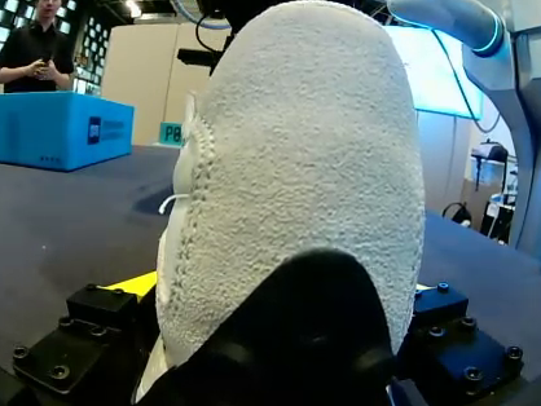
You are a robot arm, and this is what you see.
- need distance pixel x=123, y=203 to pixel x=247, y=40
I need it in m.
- ~0.288 meters
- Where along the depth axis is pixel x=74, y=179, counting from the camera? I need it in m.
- ~0.351 meters
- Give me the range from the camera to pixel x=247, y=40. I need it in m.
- ~0.059 meters
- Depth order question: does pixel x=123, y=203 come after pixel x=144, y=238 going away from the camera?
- Yes
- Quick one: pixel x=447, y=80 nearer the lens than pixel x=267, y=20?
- No
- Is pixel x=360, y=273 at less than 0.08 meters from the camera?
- Yes
